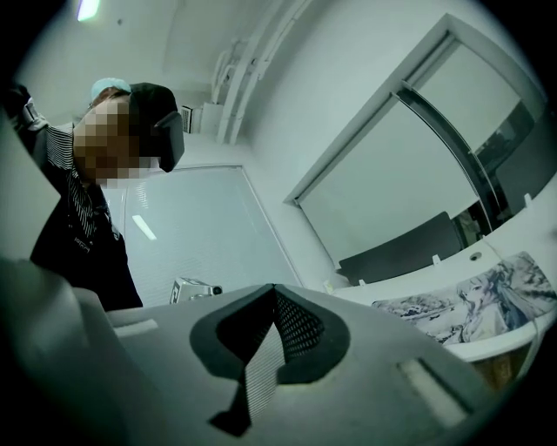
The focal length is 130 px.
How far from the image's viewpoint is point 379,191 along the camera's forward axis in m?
0.833

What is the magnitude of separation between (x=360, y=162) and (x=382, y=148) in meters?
0.204

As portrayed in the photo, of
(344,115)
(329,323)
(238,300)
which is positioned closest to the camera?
(329,323)

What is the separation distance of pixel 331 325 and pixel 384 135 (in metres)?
1.255

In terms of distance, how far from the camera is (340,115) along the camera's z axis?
0.842 meters

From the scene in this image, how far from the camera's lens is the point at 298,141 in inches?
46.62

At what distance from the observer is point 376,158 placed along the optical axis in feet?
2.684

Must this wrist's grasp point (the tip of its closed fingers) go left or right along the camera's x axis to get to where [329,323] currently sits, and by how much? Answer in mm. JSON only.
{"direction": "right", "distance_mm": 31}

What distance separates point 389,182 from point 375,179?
107 mm

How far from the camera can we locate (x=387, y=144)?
2.406ft

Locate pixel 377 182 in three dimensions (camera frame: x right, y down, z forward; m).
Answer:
(0.748, -0.290, 0.842)

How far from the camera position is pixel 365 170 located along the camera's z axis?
0.899 m

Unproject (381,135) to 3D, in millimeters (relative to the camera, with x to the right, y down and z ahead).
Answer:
(791, -656, 751)

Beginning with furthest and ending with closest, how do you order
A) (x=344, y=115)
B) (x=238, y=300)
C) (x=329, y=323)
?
(x=344, y=115)
(x=238, y=300)
(x=329, y=323)

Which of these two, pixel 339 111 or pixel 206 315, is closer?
pixel 206 315

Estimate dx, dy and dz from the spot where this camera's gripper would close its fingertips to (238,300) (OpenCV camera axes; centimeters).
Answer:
(-1.9, -0.2, -3.3)

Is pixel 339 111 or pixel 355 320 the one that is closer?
pixel 355 320

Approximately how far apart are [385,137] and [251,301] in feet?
4.135

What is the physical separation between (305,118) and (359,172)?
2.484 ft

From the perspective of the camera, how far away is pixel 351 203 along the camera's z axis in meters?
1.015

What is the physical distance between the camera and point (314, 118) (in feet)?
3.354

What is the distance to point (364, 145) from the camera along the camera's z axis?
2.854 ft

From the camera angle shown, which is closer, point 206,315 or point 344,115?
point 206,315

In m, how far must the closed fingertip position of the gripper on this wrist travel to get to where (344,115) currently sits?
1.263

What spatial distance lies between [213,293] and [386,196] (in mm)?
1129

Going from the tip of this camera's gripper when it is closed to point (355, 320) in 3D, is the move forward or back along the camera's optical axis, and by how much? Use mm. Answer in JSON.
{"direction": "back", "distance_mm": 56}

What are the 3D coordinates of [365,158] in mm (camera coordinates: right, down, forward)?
(690, -493, 884)
